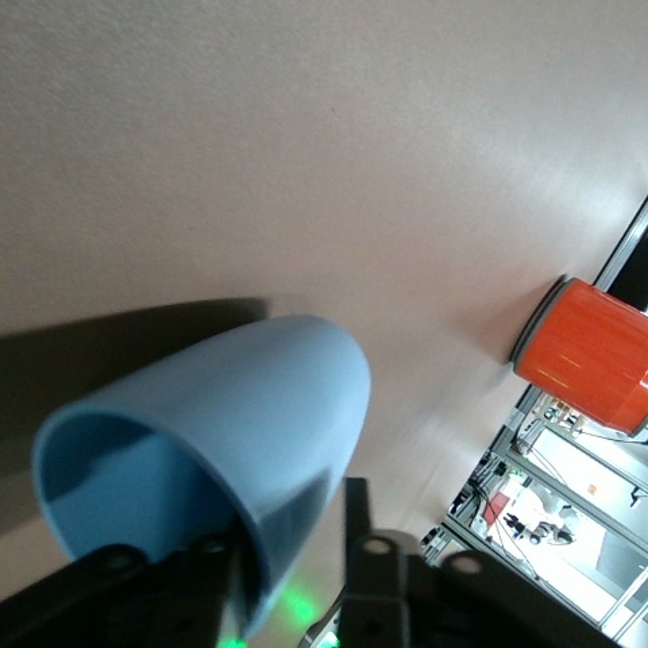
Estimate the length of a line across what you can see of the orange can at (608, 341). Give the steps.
Actual span ≈ 16.1 cm
Opposite edges: (571, 405), (629, 306)
Span in the image = √((629 − 571)² + (405 − 306)²) = 115 px
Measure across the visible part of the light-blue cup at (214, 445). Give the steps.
Actual span ≈ 7.0 cm
Opposite edges: (94, 393), (331, 497)
Span in the image = √((331 − 94)² + (497 − 393)²) = 259 px
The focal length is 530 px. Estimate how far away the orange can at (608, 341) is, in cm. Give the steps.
Distance from the camera = focal length × actual span ÷ span in the image = 530 × 16.1 ÷ 115 = 74.2 cm
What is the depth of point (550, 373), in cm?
74.8
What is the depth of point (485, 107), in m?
0.27
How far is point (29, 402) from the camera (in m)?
0.14
